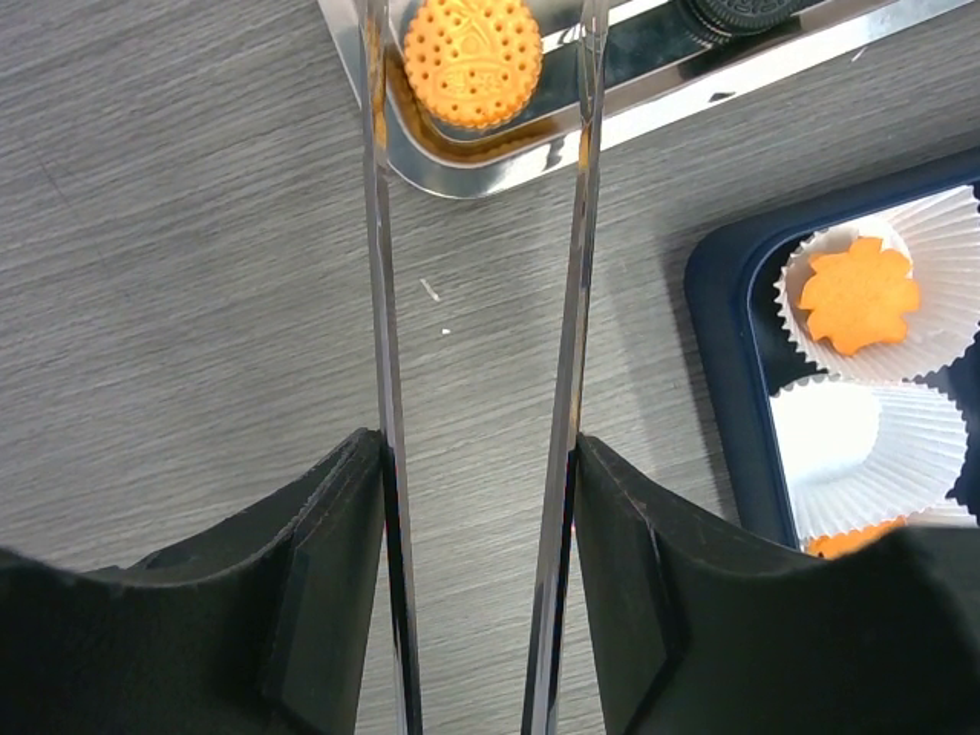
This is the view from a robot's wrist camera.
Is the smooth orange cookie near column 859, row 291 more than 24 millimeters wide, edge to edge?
Yes

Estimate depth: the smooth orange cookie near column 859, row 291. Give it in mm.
Approx. 219 millimeters

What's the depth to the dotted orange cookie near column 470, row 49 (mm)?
Approx. 208 millimeters

